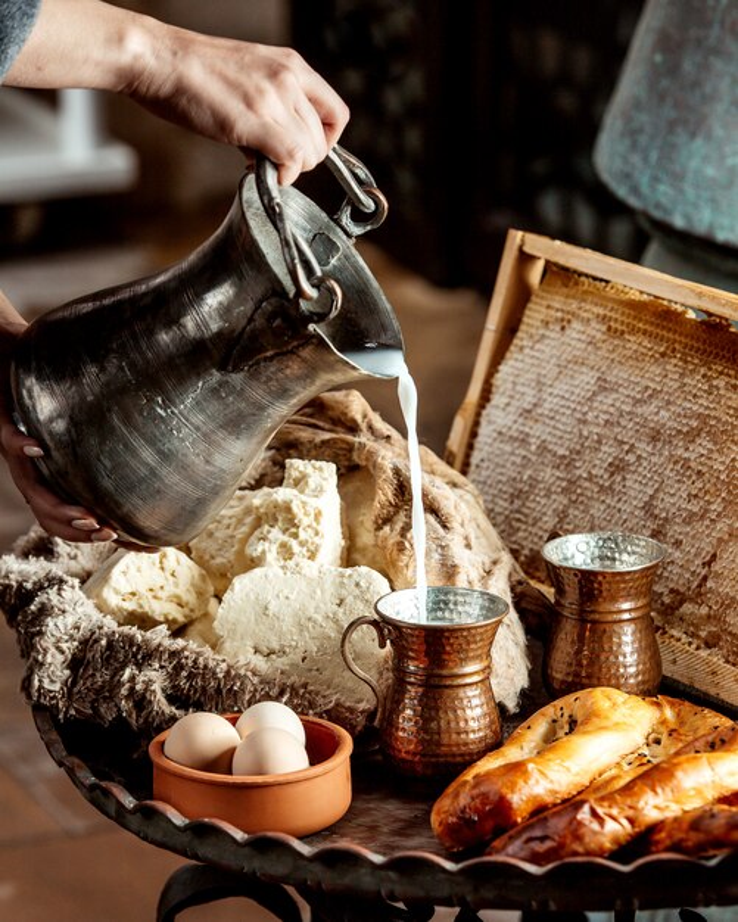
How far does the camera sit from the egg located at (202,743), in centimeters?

143.6

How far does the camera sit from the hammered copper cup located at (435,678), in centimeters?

147.5

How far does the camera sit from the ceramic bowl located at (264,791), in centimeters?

140.4

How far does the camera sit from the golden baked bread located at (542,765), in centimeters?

138.7

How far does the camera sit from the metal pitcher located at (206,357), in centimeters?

146.4

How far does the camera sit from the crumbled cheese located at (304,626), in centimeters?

156.7

